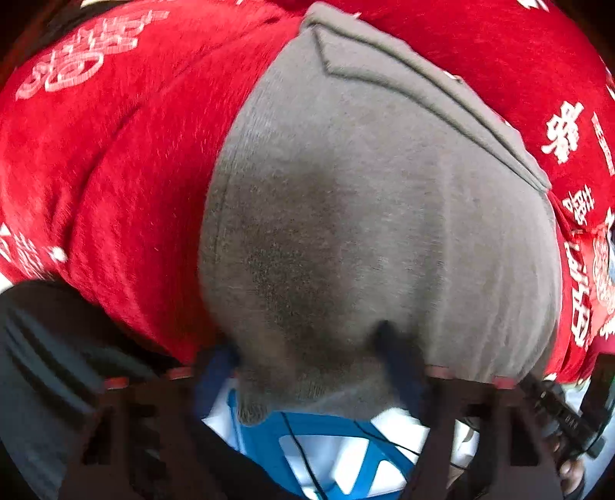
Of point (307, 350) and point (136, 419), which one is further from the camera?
point (307, 350)

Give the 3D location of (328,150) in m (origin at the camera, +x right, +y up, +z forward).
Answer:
(0.011, 0.059, 0.116)

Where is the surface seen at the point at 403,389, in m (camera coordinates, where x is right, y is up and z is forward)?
(0.034, -0.046, 0.071)

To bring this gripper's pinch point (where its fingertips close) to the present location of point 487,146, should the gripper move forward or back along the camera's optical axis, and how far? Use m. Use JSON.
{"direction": "forward", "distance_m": 0.039}

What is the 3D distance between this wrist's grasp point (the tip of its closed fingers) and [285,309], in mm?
30

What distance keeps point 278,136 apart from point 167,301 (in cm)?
10.4

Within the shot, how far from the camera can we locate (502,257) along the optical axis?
0.469ft

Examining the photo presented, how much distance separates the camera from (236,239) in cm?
10.6

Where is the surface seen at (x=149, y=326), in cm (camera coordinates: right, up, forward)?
(-8.8, -3.5, 10.5)

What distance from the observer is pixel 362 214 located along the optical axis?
0.376 ft

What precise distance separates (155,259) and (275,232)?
0.07m

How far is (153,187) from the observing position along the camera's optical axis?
0.10 m

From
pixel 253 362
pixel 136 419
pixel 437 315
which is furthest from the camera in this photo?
pixel 437 315

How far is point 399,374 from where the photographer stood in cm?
7.6

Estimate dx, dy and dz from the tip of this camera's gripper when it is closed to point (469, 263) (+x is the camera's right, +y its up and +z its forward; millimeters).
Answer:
(108, 34, 1)

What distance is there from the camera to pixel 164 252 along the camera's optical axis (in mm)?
104

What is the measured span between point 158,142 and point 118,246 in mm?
63

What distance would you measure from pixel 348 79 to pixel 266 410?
21.0 centimetres

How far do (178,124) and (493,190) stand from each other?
0.24m

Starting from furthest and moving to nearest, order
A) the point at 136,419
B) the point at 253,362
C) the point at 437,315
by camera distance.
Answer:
the point at 437,315 > the point at 253,362 > the point at 136,419

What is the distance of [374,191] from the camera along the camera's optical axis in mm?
119

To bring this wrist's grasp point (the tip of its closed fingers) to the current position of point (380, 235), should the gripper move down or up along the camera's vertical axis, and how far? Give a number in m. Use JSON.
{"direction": "up", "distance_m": 0.048}

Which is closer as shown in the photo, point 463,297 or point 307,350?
point 307,350

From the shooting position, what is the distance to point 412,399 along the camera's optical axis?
64 mm

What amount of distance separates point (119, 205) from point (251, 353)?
108 millimetres

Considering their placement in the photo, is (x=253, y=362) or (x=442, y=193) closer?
(x=253, y=362)

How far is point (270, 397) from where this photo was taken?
0.320 feet
